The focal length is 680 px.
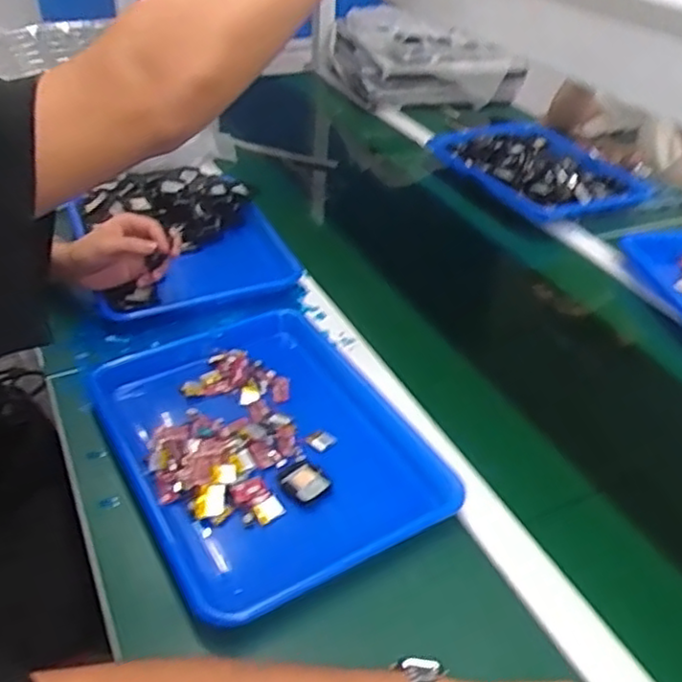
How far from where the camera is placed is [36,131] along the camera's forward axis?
42.2 centimetres

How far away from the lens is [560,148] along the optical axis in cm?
117.0

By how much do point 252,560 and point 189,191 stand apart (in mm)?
572

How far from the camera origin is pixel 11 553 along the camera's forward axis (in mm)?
707

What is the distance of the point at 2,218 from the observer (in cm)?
46.7

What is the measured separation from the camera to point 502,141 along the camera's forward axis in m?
1.15

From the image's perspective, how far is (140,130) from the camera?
0.45 m

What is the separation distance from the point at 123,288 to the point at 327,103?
35.78 inches

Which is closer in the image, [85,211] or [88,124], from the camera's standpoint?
[88,124]

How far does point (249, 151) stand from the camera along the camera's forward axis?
120.4 cm

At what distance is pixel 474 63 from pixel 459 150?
28.3cm

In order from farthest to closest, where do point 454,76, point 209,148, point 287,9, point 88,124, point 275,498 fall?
1. point 454,76
2. point 209,148
3. point 275,498
4. point 287,9
5. point 88,124

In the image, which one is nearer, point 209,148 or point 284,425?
point 284,425

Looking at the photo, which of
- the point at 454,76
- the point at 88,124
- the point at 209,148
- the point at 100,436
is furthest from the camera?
the point at 454,76

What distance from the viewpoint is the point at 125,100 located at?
42.4 centimetres

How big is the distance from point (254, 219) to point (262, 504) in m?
0.48

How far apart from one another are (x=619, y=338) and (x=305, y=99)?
848mm

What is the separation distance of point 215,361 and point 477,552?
1.099 ft

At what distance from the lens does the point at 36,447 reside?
77.2 centimetres

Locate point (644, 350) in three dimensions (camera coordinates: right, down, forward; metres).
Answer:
(0.553, 0.017, 1.249)

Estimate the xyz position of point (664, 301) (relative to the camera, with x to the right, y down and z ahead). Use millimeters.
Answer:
(413, -51, 875)

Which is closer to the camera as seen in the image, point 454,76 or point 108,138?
point 108,138

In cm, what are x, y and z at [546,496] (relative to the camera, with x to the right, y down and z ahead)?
(20.8, 15.7, 69.2)
